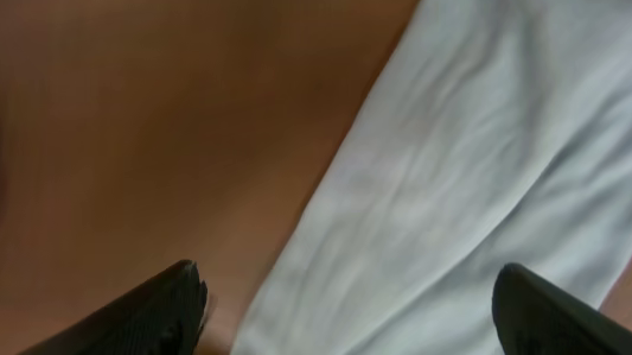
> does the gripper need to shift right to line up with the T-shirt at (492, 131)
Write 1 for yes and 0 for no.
1
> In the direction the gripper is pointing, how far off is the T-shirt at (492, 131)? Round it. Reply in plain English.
Close to 13 cm.
